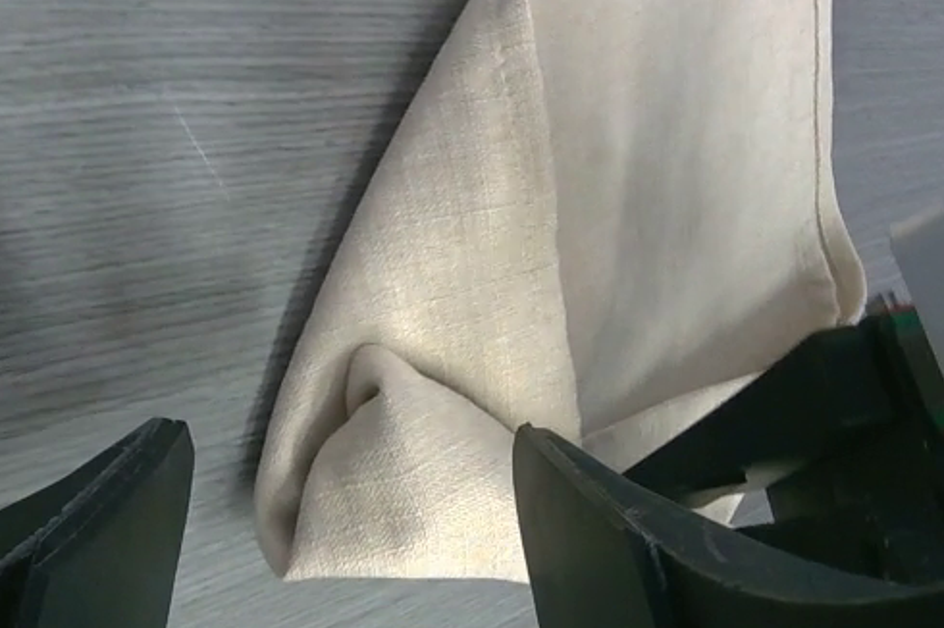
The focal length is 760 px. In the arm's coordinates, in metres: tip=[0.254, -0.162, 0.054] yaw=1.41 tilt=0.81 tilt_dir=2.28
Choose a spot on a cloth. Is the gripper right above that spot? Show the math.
Cloth: at (594, 235)
Where the gripper would land: (252, 383)
Gap right in the image ≈ 0.119 m
Gap up in the image ≈ 0.026 m
Image right, in the arm's axes = (cos(yaw), sin(yaw)) = (cos(1.41), sin(1.41)) = (0.160, 0.987)
Image up, in the arm's axes = (-sin(yaw), cos(yaw)) = (-0.987, 0.160)
Move = gap right · image right + gap up · image up = 0.119 · (0.160, 0.987) + 0.026 · (-0.987, 0.160) = (-0.007, 0.122) m
Goal = tip + move = (0.254, -0.162) + (-0.007, 0.122) = (0.247, -0.040) m
Distance to move = √((-0.007)² + 0.122²) = 0.122 m
Lined up (within 0.02 m)? 0.122 ≥ 0.02, so no
